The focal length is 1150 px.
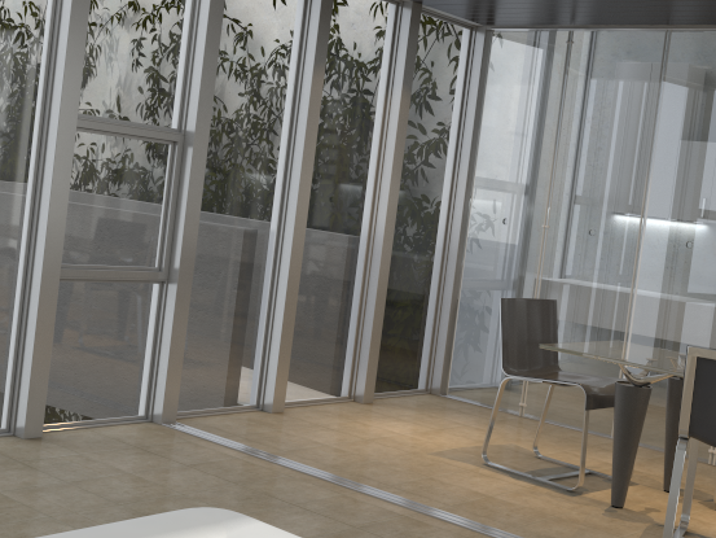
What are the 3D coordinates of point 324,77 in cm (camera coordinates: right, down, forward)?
(-21, -120, 716)

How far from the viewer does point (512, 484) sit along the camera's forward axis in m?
6.04

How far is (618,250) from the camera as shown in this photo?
7.69 meters

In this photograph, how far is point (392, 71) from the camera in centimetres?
765

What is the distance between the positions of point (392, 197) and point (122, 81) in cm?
237

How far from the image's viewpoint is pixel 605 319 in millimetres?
7729

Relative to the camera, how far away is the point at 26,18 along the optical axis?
17.7 feet

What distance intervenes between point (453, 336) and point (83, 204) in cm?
348

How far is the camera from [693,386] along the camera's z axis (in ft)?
16.5

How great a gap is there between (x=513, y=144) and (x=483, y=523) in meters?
3.60

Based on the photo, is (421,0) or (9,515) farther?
(421,0)

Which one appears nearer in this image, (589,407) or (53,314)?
(53,314)

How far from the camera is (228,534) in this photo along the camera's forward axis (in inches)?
89.1

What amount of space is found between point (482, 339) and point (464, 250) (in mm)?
655

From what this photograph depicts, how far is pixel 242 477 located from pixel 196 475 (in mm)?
224

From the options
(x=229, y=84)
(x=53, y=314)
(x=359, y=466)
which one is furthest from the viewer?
(x=229, y=84)

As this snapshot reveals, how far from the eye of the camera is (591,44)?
7.80 meters

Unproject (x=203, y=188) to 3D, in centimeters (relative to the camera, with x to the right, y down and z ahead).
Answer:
(-88, -46, 648)

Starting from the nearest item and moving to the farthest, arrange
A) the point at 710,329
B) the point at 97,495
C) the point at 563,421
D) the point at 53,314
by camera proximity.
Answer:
the point at 97,495
the point at 53,314
the point at 710,329
the point at 563,421

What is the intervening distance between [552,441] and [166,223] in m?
2.83

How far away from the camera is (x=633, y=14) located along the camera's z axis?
719cm

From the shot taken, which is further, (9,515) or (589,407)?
(589,407)

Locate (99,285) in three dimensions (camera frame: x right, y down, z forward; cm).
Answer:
(-136, 9, 597)
